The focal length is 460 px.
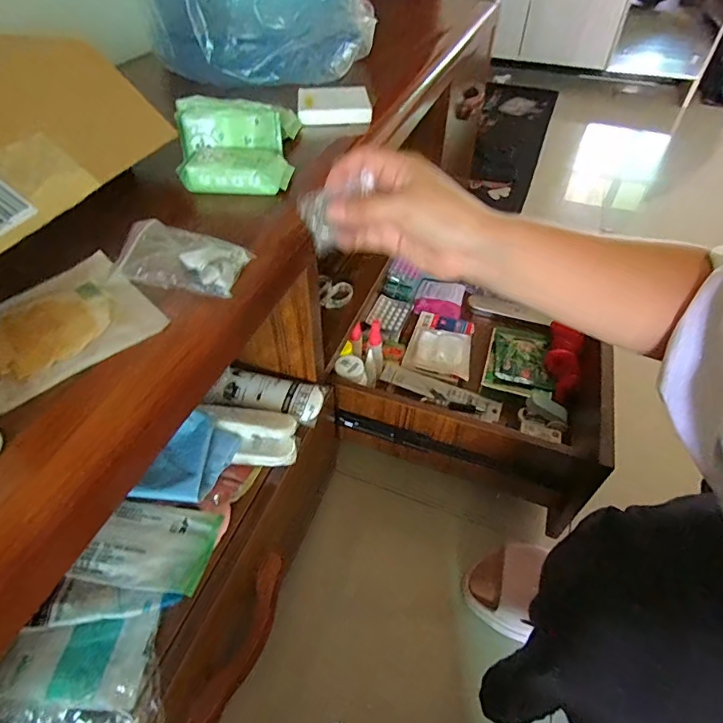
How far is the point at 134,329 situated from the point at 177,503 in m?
0.21

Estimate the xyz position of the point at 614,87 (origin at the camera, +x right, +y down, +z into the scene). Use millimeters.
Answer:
(1241, -1342, 2258)

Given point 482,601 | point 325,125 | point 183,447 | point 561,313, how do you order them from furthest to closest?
point 482,601, point 325,125, point 183,447, point 561,313

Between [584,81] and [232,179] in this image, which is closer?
[232,179]

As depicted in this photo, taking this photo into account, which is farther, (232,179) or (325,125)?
(325,125)

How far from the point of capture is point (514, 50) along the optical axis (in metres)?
2.15

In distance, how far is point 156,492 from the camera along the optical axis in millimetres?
401

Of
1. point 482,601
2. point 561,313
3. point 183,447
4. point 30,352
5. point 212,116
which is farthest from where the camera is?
point 482,601

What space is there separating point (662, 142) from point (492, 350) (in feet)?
6.66

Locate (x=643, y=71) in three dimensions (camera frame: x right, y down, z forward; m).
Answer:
(1.266, -1.304, 2.069)

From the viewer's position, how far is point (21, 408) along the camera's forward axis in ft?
0.72

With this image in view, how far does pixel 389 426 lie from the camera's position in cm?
60.2

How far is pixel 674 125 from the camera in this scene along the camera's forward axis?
214.9 cm

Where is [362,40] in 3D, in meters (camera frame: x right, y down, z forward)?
(0.002, -0.393, 0.564)

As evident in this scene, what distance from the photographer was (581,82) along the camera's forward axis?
7.358ft

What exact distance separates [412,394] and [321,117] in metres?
0.39

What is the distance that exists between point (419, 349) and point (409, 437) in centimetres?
16.8

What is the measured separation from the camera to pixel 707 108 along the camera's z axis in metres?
2.13

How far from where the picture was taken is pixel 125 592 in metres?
0.35

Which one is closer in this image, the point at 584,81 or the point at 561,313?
the point at 561,313

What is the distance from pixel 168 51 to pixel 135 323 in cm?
47.4

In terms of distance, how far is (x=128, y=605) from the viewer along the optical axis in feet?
1.13

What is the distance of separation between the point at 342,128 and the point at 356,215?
8.55 inches
